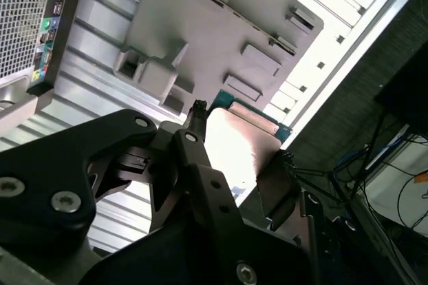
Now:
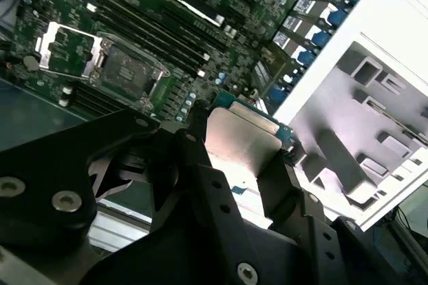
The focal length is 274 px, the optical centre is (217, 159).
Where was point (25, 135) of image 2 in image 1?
out of view
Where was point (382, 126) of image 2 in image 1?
[243, 33]
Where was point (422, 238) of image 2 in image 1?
[393, 224]
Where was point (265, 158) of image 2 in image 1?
moved
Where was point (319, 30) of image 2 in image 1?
out of view
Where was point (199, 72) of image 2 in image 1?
out of view
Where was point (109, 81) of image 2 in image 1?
out of view
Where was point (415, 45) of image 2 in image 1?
out of view
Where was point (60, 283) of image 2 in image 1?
on the gripper
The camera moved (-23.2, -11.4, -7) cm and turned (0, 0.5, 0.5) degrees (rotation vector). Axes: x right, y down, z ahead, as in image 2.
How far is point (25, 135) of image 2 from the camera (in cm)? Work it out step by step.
Same point in image 1: out of view, so can't triangulate
Depth: about 31.0 cm
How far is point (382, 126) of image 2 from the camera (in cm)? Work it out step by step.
Same point in image 1: (243, 33)
Lens distortion: small
With the camera's turn undone = (243, 33) rotated by (0, -0.5, -0.5) degrees = (239, 33)
Shift in x = 239 - 382 = -143 px
Pixels from centre = 239 - 217 = 22 px
Depth = (focal length * move right - pixels from centre * move ahead) / shift = (274 * (-23.2) - 22 * (-7)) / (-143) = (-6356.8 - (-154)) / (-143) = -6202.8 / (-143) = 43.4 cm
